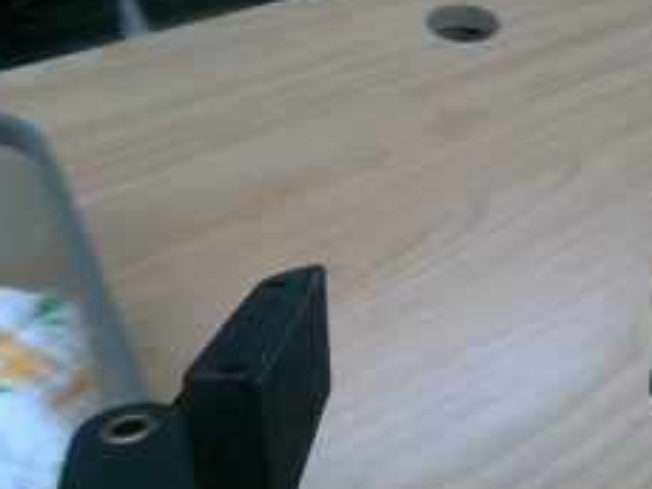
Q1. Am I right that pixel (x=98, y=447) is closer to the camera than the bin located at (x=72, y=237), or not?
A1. Yes

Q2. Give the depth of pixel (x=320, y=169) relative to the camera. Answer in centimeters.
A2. 33.2 centimeters

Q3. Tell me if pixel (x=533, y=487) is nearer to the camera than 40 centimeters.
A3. Yes

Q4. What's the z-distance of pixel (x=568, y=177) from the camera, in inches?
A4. 12.3 inches

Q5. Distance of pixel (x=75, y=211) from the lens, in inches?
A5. 7.8 inches

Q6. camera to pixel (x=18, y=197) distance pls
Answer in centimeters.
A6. 24.7 centimeters

